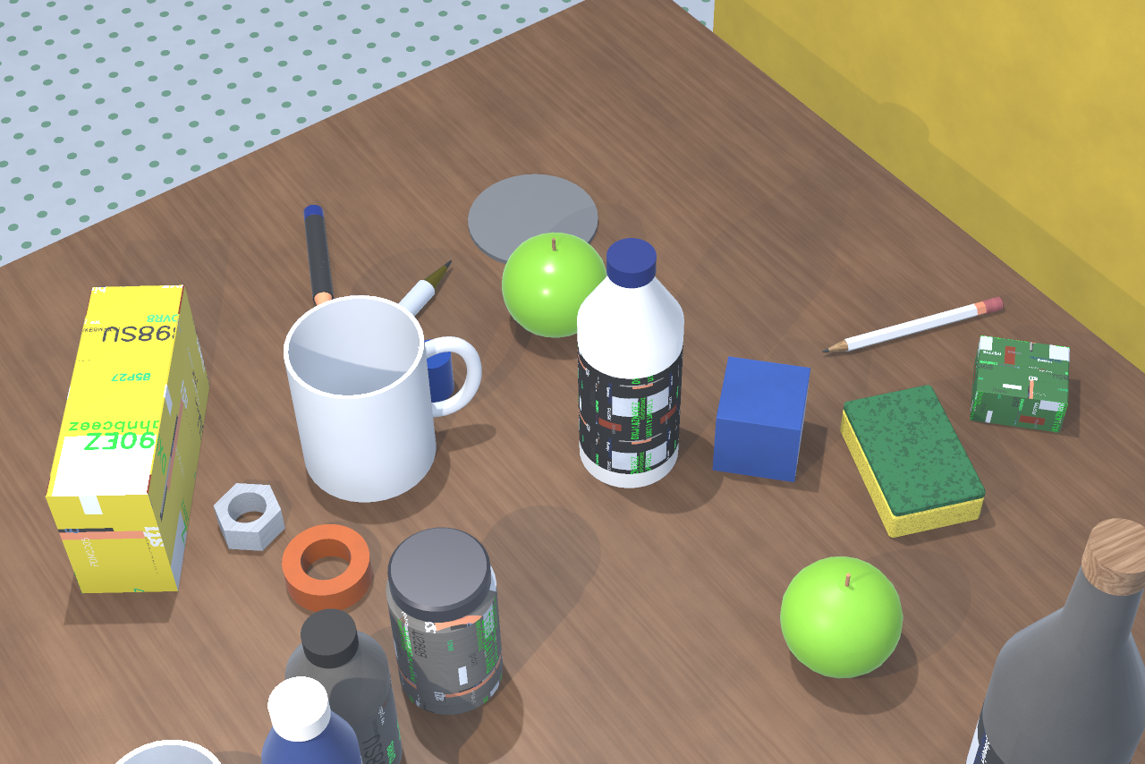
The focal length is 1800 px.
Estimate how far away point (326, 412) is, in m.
1.13
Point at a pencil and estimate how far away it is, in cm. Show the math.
Pixel: (918, 326)
Edges: (822, 351), (1001, 302)
Apparent size = sqrt((1001 - 822)^2 + (351 - 302)^2) = 186 px
Actual size ≈ 13.8 cm
Depth = focal length * actual size / apparent size = 1800 * 13.8 / 186 = 133.5 cm
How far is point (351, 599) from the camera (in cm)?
113.6
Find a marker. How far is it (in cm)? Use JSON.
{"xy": [318, 254], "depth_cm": 132.8}
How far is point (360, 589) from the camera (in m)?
1.14
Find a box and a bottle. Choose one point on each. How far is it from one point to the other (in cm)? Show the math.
Box: at (131, 440), depth ≈ 110.0 cm
Bottle: at (630, 370), depth ≈ 111.1 cm
Difference across the image ≈ 30.8 cm
Depth difference = 111.1 - 110.0 = 1.1 cm
Straight-line distance = sqrt(difference across the image^2 + depth difference^2) = sqrt(30.8^2 + 1.1^2) = 30.8 cm
